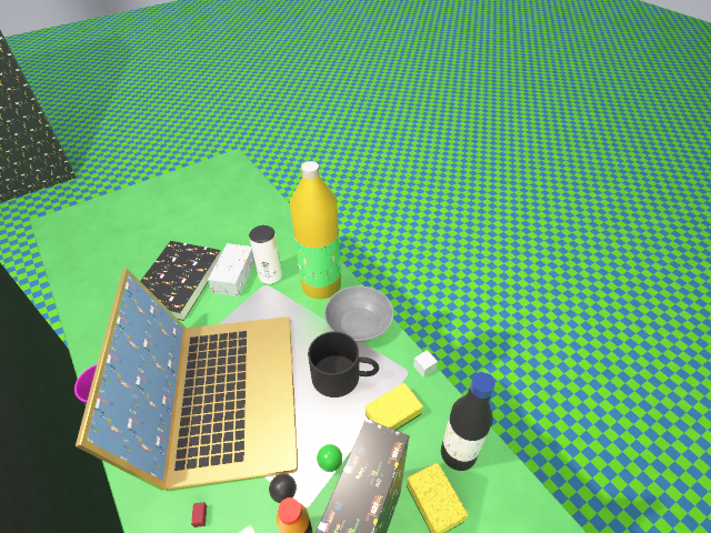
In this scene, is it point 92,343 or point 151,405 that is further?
point 92,343

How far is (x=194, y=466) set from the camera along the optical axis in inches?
30.87

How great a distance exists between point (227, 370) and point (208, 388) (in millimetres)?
46

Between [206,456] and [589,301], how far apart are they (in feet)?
5.558

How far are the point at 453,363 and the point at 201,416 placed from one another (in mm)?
1137

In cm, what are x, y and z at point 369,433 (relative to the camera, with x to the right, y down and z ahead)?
(1.8, 21.1, 60.9)

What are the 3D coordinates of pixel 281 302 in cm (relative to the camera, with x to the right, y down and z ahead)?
(-15.8, 7.7, 103.4)

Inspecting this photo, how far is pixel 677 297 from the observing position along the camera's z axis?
78.22 inches

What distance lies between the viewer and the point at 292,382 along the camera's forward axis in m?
0.889

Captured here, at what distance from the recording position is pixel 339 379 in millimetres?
835

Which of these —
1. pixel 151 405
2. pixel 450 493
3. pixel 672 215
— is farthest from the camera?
pixel 672 215

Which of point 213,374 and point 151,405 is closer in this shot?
point 151,405

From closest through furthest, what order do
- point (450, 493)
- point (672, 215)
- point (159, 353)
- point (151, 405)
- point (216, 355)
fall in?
point (450, 493) → point (151, 405) → point (159, 353) → point (216, 355) → point (672, 215)

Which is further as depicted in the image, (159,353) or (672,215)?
(672,215)

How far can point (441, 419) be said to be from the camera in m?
0.849

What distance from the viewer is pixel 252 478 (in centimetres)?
77.7

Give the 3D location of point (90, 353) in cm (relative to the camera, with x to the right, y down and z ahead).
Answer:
(-52.2, 17.2, 95.2)

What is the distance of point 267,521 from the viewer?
2.427ft

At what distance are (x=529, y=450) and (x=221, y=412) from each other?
1.119 m

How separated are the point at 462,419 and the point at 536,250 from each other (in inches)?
65.48

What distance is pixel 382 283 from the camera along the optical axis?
2.058 meters

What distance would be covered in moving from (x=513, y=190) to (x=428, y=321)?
982mm

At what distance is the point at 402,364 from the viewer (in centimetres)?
92.6
